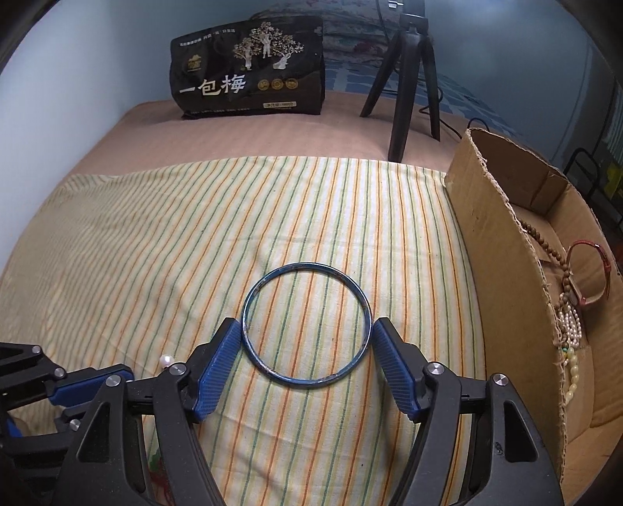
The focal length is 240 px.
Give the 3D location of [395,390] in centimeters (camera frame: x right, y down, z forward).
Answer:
(3.5, 5.1, 7.8)

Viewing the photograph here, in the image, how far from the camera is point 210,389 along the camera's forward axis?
74 millimetres

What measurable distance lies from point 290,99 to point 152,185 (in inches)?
8.24

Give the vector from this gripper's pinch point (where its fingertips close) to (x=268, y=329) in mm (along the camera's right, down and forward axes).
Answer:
(-20, 0, -11)

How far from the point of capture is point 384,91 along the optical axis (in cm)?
43.2

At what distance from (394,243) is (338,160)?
0.102 metres

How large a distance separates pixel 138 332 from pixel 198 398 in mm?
85

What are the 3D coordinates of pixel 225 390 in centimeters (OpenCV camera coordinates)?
(-3.9, 6.4, 9.9)

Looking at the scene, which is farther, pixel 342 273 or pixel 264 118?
pixel 264 118

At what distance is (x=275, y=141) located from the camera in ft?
0.779

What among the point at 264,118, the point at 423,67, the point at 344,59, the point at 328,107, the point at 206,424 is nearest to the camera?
the point at 206,424

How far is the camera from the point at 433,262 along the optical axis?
141 millimetres

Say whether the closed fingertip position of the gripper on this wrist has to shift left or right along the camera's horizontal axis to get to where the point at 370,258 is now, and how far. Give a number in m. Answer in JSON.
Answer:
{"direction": "right", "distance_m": 0.038}

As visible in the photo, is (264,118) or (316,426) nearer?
(316,426)

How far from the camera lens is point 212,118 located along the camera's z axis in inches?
11.63

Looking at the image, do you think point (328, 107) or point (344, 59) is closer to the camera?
point (328, 107)

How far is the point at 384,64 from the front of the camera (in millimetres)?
210

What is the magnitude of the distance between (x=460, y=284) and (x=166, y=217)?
8.68 inches

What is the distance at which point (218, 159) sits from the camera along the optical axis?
0.213 metres

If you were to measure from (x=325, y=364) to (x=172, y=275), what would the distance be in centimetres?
10.8

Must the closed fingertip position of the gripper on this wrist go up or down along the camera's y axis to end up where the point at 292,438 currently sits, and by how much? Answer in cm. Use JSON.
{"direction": "down", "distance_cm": 4.6}

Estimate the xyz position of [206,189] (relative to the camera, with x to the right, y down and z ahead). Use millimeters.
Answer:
(-85, -59, 186)

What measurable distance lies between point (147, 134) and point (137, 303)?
12.56 inches

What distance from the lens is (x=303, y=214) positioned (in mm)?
166

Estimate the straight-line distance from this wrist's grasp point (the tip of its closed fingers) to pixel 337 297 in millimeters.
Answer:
22

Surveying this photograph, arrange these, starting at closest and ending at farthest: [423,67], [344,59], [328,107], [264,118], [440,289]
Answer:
[440,289], [423,67], [264,118], [328,107], [344,59]

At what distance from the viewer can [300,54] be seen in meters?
0.224
